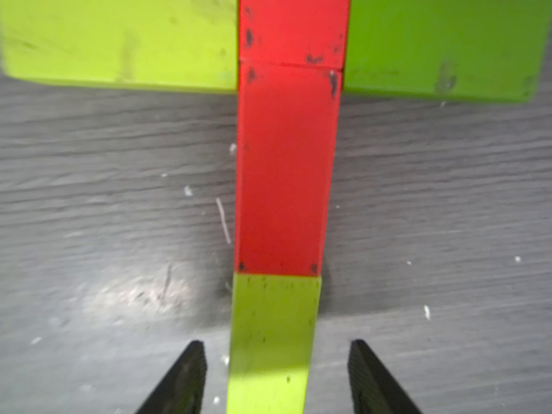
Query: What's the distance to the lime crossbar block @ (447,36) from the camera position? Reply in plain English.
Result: Looking through the camera, the lime crossbar block @ (447,36) is about 8 cm away.
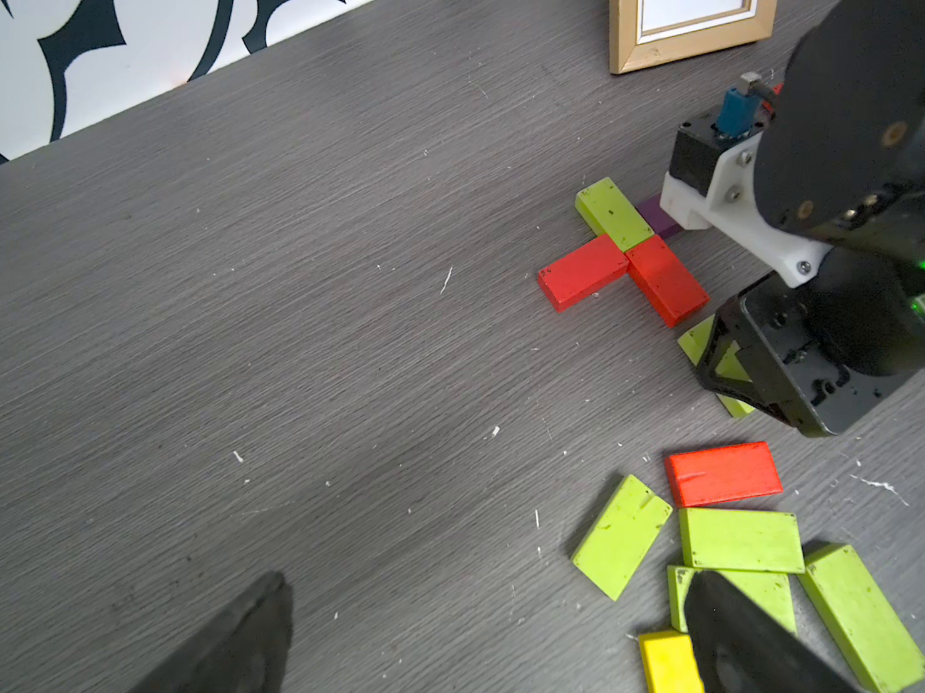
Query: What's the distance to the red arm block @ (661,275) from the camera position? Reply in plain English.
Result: Looking through the camera, the red arm block @ (661,275) is about 29 cm away.
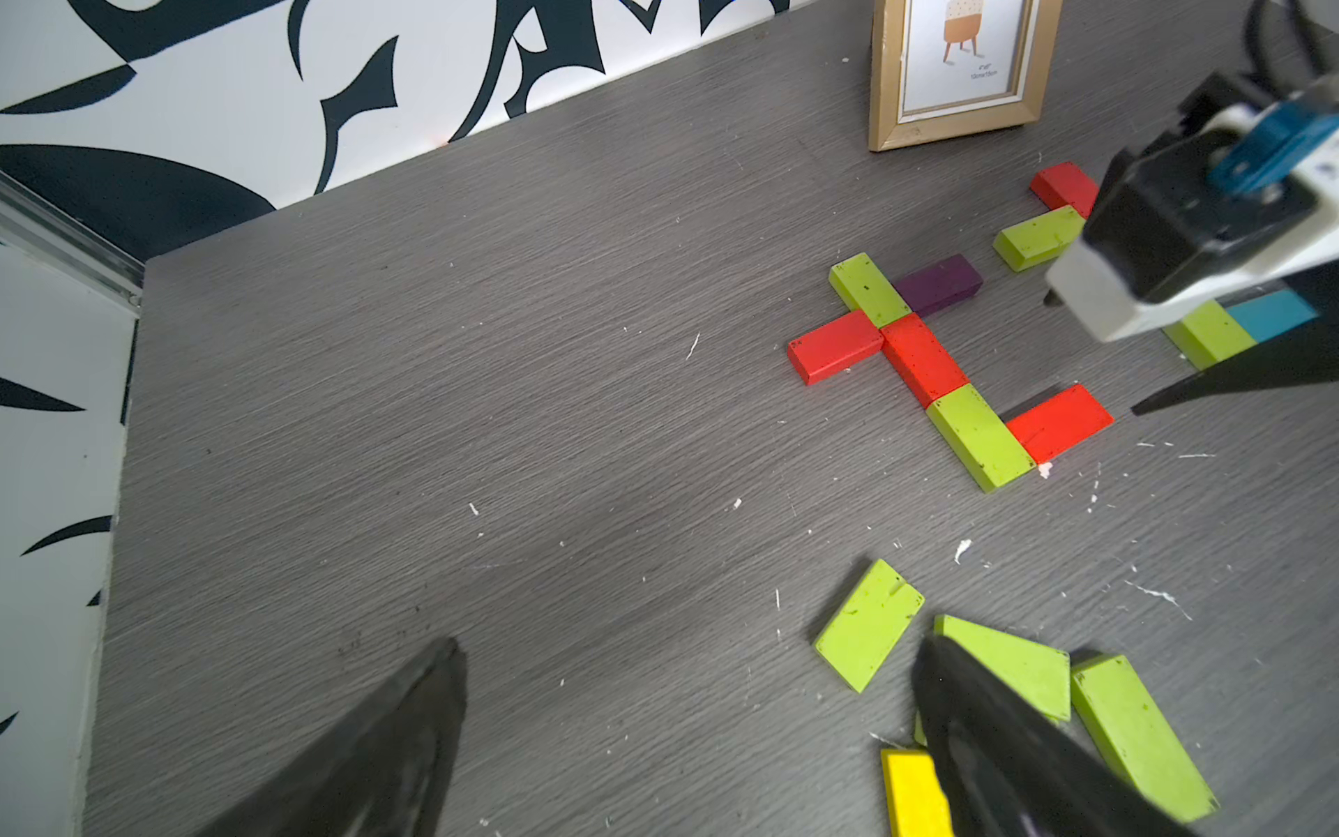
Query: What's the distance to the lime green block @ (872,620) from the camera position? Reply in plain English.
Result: Looking through the camera, the lime green block @ (872,620) is about 25 cm away.
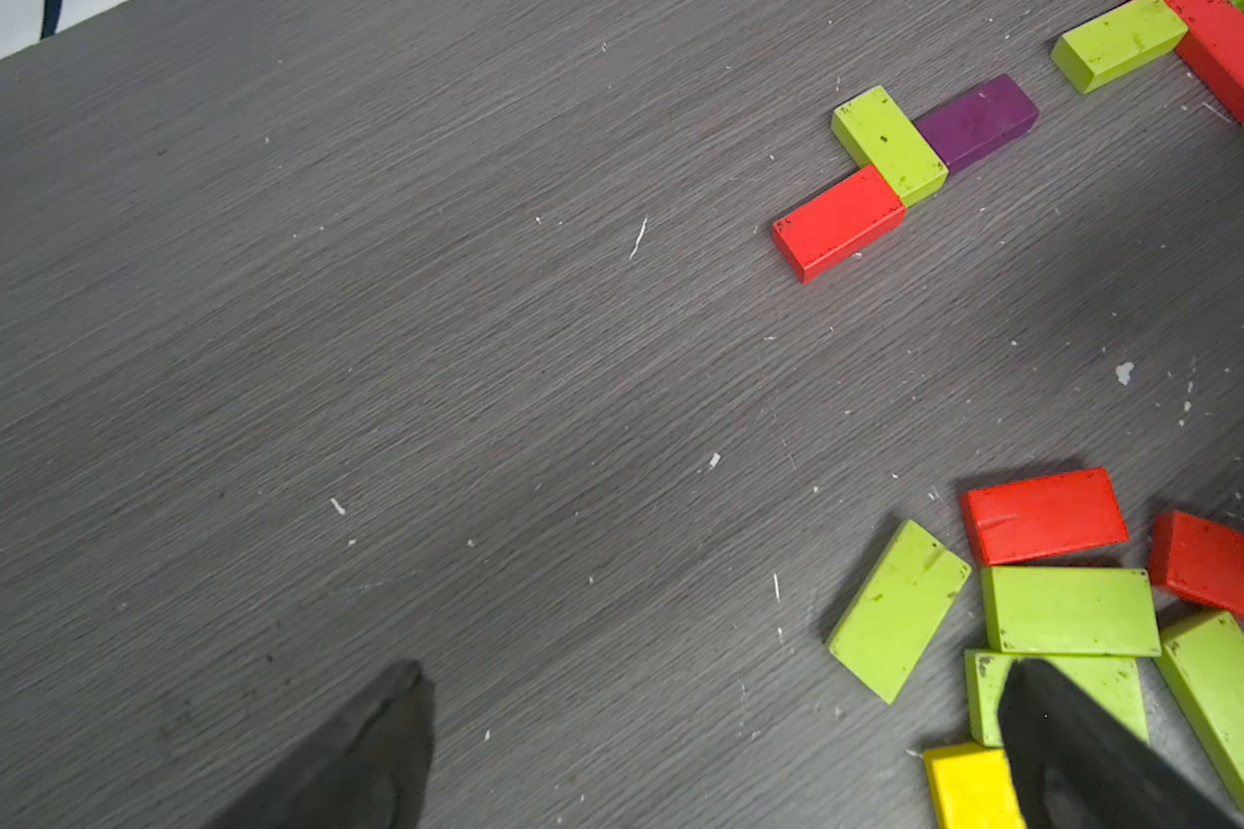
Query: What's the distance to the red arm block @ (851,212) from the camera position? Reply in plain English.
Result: Looking through the camera, the red arm block @ (851,212) is about 30 cm away.
